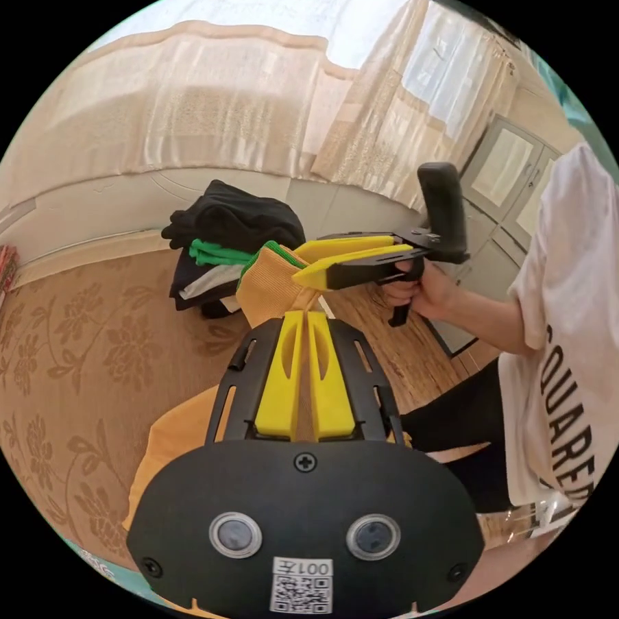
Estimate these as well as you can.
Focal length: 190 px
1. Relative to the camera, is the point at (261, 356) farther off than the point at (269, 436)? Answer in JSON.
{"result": true}
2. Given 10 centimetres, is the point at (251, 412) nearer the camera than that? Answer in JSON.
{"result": true}
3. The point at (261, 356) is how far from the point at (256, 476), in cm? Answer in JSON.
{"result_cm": 5.4}
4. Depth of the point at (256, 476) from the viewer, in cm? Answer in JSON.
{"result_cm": 4.0}
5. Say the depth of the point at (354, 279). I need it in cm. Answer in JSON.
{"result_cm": 13.2}
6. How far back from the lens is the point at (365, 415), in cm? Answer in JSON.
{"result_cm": 6.3}
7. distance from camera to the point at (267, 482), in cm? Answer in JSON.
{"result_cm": 3.9}
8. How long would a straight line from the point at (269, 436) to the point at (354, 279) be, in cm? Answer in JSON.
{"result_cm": 10.9}
